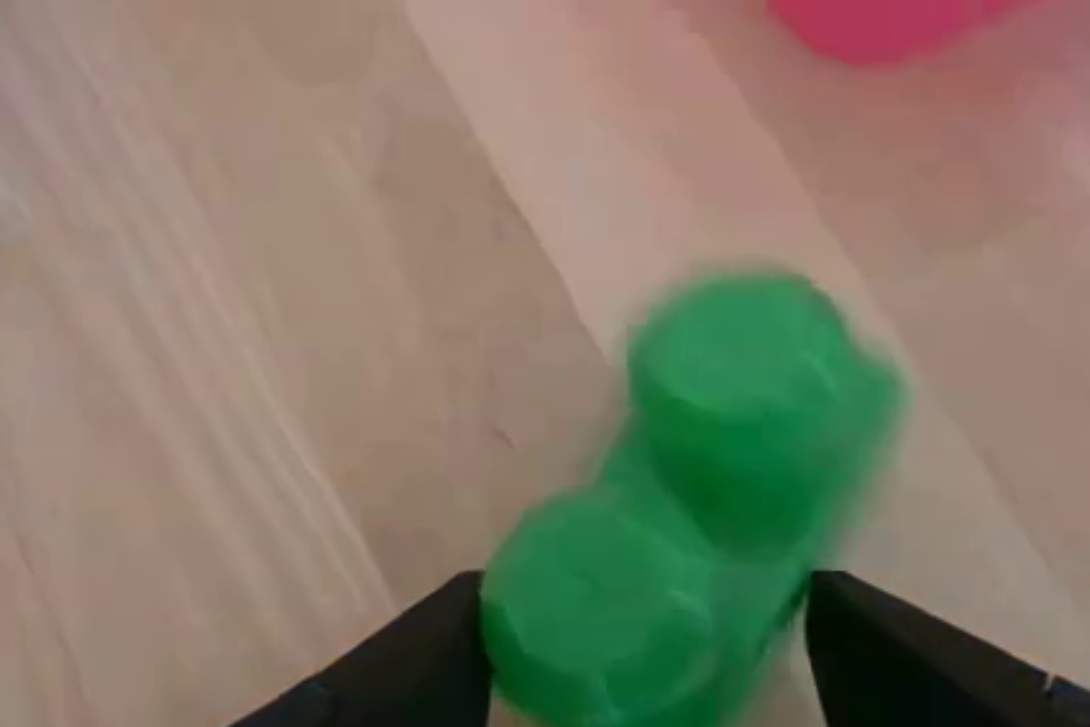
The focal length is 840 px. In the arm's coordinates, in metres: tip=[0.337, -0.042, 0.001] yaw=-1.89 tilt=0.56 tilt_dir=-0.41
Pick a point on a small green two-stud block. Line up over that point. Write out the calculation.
Small green two-stud block: at (681, 561)
Spot straight below the gripper: (647, 605)
Offset right in the picture ≈ 0.001 m
Offset up in the picture ≈ 0.003 m
Picture right, in the arm's axes = (cos(yaw), sin(yaw)) = (cos(-1.89), sin(-1.89)) = (-0.314, -0.949)
Picture up, in the arm's axes = (-sin(yaw), cos(yaw)) = (0.949, -0.314)
Move = offset right × picture right + offset up × picture up = 0.001 × (-0.314, -0.949) + 0.003 × (0.949, -0.314) = (0.003, -0.002) m
Target = tip + move = (0.337, -0.042) + (0.003, -0.002) = (0.340, -0.044) m
Distance to move = √(0.003² + (-0.002)²) = 0.004 m
Already lined up (within 0.02 m)? 0.004 < 0.02, so yes
